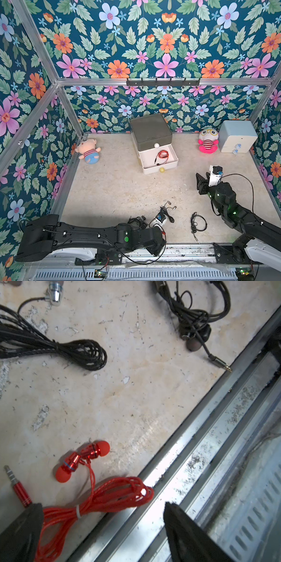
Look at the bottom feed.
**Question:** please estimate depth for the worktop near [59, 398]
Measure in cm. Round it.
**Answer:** 12 cm or so.

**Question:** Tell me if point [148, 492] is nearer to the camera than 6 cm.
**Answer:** No

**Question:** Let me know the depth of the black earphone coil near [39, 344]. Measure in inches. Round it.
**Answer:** The black earphone coil near [39, 344] sits about 4 in away.

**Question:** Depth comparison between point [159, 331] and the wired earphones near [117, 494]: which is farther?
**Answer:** Point [159, 331] is further away.

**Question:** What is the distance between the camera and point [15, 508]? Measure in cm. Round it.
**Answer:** 10 cm or so.

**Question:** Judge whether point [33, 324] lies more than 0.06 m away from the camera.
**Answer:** Yes

